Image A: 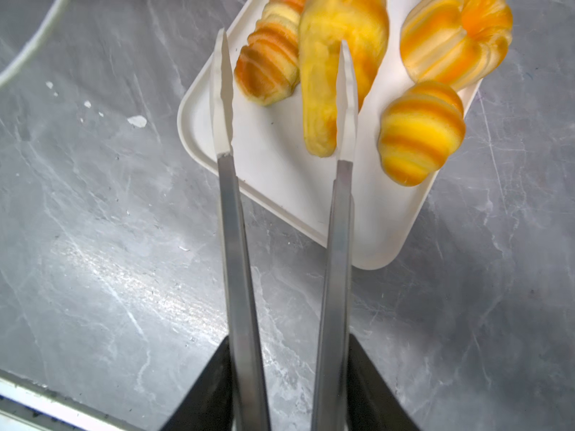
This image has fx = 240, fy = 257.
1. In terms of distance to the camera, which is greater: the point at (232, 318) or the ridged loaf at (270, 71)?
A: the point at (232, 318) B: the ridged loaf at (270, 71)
B: the ridged loaf at (270, 71)
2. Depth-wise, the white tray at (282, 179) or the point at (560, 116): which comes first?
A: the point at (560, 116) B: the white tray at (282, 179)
B: the white tray at (282, 179)
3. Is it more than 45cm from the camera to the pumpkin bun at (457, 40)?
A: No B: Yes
A: No
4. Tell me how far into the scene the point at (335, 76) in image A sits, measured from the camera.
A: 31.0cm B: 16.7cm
B: 16.7cm
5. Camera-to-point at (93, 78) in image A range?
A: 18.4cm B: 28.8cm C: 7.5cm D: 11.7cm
A: 18.4cm
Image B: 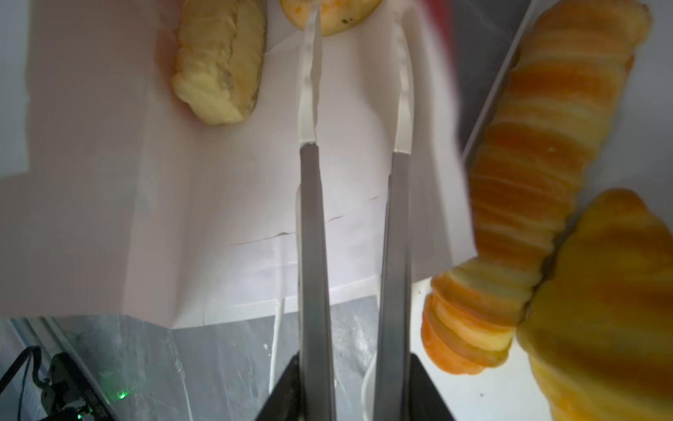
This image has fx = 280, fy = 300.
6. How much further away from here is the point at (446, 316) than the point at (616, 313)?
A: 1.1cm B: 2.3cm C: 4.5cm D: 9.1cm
C: 4.5cm
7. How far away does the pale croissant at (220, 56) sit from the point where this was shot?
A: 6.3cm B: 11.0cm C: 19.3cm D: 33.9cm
C: 19.3cm
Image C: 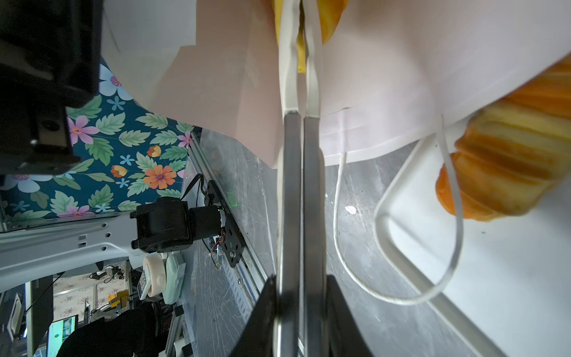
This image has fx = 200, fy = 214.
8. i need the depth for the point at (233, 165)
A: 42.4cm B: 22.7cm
A: 42.4cm
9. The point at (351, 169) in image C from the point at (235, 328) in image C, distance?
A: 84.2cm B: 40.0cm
B: 40.0cm
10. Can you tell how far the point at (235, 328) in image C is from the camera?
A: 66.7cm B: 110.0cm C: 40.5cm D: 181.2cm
C: 40.5cm
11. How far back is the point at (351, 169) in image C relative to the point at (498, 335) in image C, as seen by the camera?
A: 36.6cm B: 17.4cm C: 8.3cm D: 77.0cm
C: 8.3cm
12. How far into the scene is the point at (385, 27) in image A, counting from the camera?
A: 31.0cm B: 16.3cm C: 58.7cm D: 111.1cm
B: 16.3cm
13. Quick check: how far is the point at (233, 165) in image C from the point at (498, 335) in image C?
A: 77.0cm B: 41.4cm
B: 41.4cm
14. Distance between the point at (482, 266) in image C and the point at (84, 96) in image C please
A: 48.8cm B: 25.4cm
B: 25.4cm
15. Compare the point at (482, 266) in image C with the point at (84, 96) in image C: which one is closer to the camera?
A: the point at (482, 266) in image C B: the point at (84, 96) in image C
B: the point at (84, 96) in image C
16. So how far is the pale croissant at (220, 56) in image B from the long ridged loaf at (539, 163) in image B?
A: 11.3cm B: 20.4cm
B: 20.4cm
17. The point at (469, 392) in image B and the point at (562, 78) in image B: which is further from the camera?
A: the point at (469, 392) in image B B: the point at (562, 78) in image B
A: the point at (469, 392) in image B
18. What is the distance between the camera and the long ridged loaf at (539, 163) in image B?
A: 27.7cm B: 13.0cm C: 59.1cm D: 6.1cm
B: 13.0cm
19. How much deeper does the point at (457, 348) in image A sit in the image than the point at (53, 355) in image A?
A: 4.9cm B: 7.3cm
B: 7.3cm
